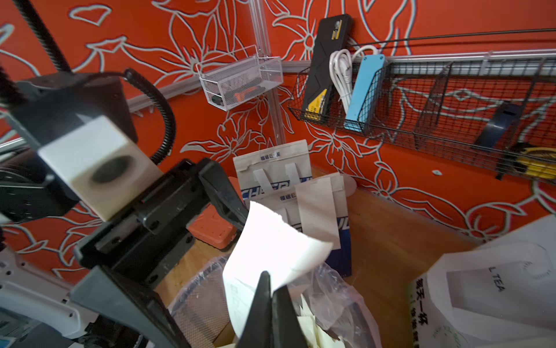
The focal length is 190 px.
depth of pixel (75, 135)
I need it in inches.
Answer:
3.5 inches.
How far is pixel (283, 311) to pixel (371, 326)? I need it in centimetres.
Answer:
18.3 centimetres.
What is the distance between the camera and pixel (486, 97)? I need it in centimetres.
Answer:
37.8 centimetres.
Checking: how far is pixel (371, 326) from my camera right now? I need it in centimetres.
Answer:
19.1 centimetres.
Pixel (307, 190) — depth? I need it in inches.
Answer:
15.0 inches.
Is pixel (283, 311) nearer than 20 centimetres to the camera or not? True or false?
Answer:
True.
